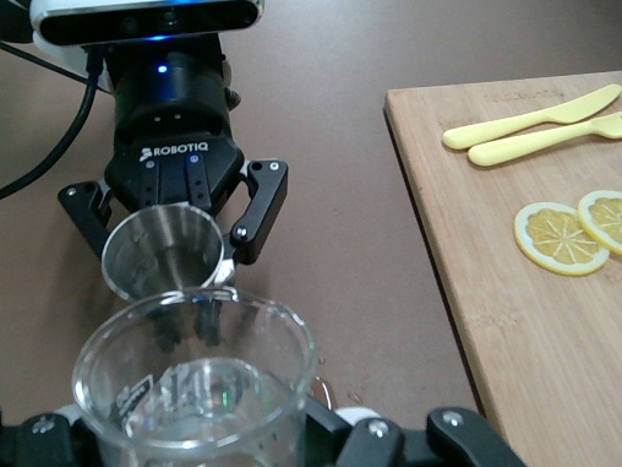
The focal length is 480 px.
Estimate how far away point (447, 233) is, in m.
0.33
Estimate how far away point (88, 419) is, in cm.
10.6
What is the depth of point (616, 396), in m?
0.25
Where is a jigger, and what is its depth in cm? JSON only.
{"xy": [162, 255], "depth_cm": 21.9}
